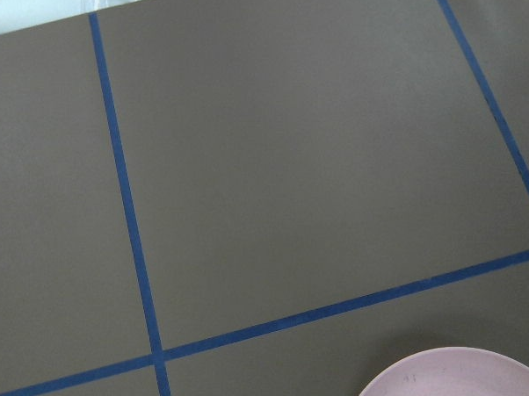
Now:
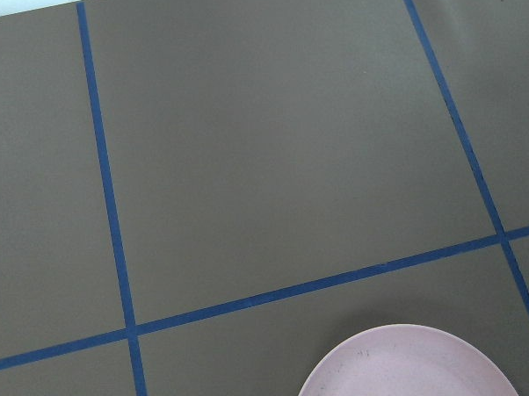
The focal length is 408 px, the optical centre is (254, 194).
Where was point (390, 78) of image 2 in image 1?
[425, 77]
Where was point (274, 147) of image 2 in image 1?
[303, 155]
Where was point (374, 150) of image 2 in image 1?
[411, 155]
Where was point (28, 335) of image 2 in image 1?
[50, 364]
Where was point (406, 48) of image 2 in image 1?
[440, 44]
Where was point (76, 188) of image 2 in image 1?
[95, 206]
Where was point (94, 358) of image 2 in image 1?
[119, 387]
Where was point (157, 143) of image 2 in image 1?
[179, 156]
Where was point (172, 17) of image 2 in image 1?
[190, 22]
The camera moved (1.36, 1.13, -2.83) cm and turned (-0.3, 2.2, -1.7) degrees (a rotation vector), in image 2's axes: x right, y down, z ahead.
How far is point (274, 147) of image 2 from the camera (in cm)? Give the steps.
Same point in image 1: (303, 155)
Lens distortion: small
Corrected for the turn = (303, 155) rotated by (0.3, -2.2, 1.7) degrees = (288, 154)
Disparity in x = 288 − 274 = 14 px
Pixels from centre = 288 − 254 = 34 px
Depth = (focal length × move right − pixels from centre × move ahead) / disparity = (408 × 1.36 − 34 × (-2.83)) / 14 = (554.88 − (-96.22)) / 14 = 651.1 / 14 = 46.5 cm
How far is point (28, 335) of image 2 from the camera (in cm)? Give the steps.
Same point in image 1: (50, 364)
Lens distortion: small
Corrected for the turn = (50, 364) rotated by (0.3, -2.2, 1.7) degrees = (25, 358)
Disparity in y = 358 − 335 = 23 px
Pixels from centre = 358 − 194 = 164 px
Depth = (focal length × move down − pixels from centre × move ahead) / disparity = (408 × 1.13 − 164 × (-2.83)) / 23 = (461.04 − (-464.12)) / 23 = 925.16 / 23 = 40.2 cm
